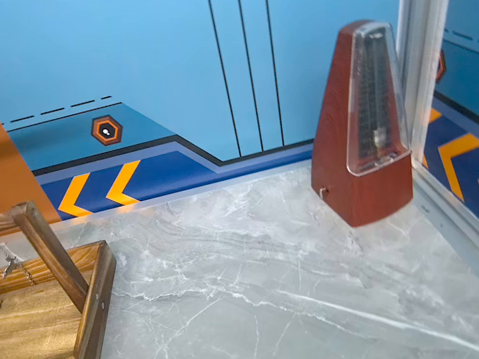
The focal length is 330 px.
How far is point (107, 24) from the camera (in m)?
0.417
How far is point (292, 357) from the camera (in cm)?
29.5
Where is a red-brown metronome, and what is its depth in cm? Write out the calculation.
Pixel: (362, 171)
Edges: (345, 26), (366, 223)
Apparent size = sqrt((366 - 345)**2 + (223 - 26)**2) = 198 px
True size ~ 20.4 cm
Depth = focal length * true size / apparent size = 330 * 20.4 / 198 = 34.0 cm
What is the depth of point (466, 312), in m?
0.294
